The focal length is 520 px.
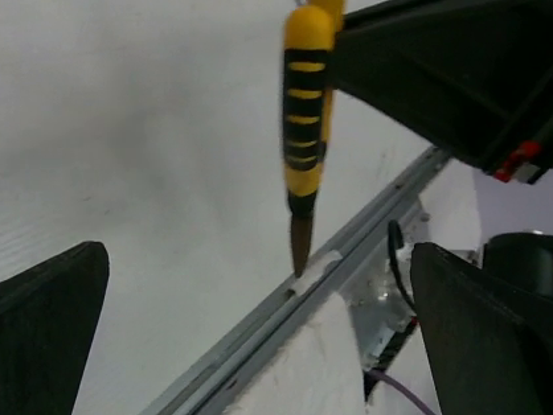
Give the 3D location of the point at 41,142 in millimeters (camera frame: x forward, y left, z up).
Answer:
(230, 105, 29)

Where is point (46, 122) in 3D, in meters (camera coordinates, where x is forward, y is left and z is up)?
(0.232, 0.104, 0.039)

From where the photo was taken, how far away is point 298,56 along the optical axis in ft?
0.48

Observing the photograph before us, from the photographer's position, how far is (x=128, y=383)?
0.878 ft

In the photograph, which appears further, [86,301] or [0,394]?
[86,301]

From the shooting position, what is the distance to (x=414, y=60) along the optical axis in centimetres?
18.3

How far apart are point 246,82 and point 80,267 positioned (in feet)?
0.79

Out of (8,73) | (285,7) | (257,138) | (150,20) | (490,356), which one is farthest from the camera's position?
(285,7)

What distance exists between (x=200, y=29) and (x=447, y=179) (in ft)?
1.44

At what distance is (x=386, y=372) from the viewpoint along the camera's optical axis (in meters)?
0.51

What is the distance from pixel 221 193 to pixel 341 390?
21.2 centimetres

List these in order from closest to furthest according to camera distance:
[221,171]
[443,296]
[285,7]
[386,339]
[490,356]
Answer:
[490,356] < [443,296] < [221,171] < [285,7] < [386,339]

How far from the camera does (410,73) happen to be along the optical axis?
0.19 meters

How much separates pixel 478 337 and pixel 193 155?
0.23 meters

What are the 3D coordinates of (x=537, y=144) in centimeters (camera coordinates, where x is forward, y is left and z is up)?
(18.3, -9.3, 2.2)

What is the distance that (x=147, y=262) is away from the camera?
0.912 feet

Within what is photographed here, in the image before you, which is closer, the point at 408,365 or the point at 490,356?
the point at 490,356

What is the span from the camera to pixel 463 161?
19.8 centimetres

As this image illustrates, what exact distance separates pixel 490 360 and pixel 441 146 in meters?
0.12

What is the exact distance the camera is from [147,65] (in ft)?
0.92

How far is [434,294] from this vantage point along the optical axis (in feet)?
0.42

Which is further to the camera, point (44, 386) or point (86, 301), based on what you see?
point (86, 301)

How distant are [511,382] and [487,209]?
708mm
